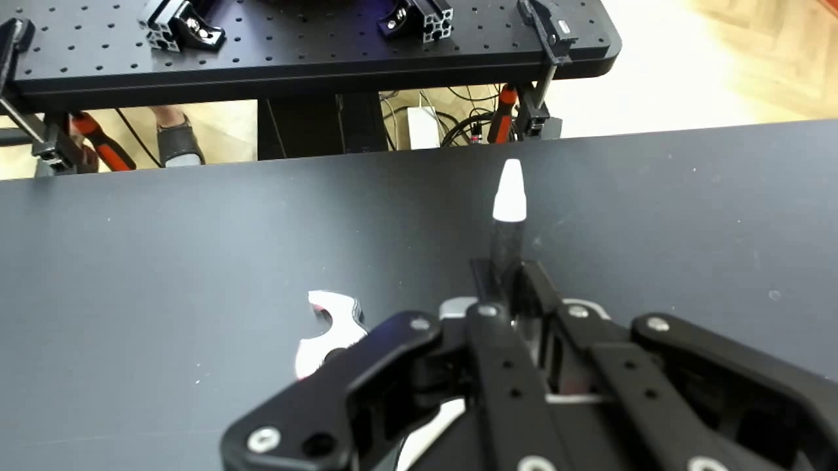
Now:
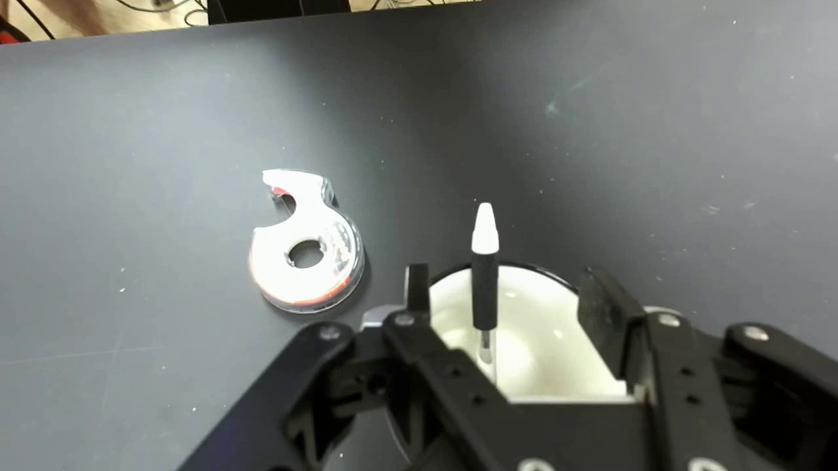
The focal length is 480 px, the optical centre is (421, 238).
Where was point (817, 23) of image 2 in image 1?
[766, 176]
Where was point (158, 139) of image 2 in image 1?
[230, 255]
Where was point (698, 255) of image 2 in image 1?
hidden
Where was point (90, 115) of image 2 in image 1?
[180, 232]
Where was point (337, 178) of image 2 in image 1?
[364, 299]
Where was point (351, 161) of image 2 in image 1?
[376, 281]
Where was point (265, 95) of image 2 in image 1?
[313, 221]
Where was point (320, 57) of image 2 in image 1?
[357, 189]
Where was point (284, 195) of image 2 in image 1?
[323, 310]
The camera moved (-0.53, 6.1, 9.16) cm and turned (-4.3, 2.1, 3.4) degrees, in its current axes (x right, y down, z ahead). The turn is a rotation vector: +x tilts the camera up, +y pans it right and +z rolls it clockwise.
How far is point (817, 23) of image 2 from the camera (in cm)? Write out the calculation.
Same point in image 1: (766, 176)
Lens distortion: small
Without the rotation = (766, 176) rotated by (4.3, -2.1, -3.4) degrees = (739, 121)
Parallax in y = 121 - 23 = 98 px
Pixels from centre = 121 - 238 = -117 px
Depth = (focal length * move down - pixels from centre * move ahead) / parallax = (480 * 6.1 - (-117) * 9.16) / 98 = (2928 - (-1071.72)) / 98 = 3999.72 / 98 = 40.8 cm
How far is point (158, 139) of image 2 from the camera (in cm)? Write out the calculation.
Same point in image 1: (230, 255)
Lens distortion: small
Without the rotation = (230, 255) rotated by (4.3, -2.1, -3.4) degrees = (210, 231)
Parallax in y = 231 - 139 = 92 px
Pixels from centre = 231 - 238 = -7 px
Depth = (focal length * move down - pixels from centre * move ahead) / parallax = (480 * 6.1 - (-7) * 9.16) / 92 = (2928 - (-64.12)) / 92 = 2992.12 / 92 = 32.5 cm
